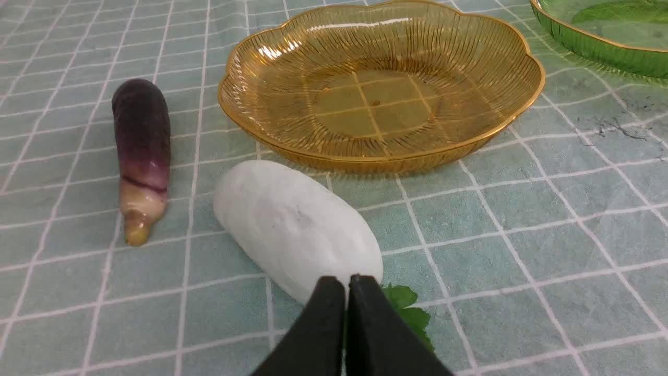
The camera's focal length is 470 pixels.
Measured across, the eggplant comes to 34 mm.
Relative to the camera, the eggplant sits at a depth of 321 mm.
